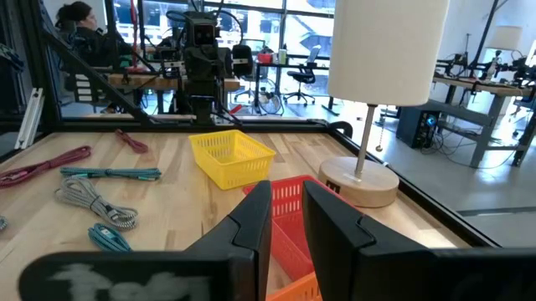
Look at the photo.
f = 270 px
Prompt: If someone slid the orange basket at (307, 289) over to the yellow basket at (240, 161), would it travel up or down in the frame?
Response: Up

Prompt: If the gripper moves right, does it get farther from the yellow basket at (240, 161)? Yes or no?
Response: Yes

Prompt: To reach the yellow basket at (240, 161), which is stationary, would the red basket at (291, 253) move closer to the camera or farther from the camera?
Response: Farther

Prompt: Say the robot moves its gripper 40 mm forward in the direction it's pointing. Would the fingertips end up short of where they'd be level with the orange basket at (307, 289)? Yes or no?
Response: Yes

Prompt: Which is it in the photo: is the yellow basket at (240, 161) up or down from the red basket at (291, 253)?
Response: Up

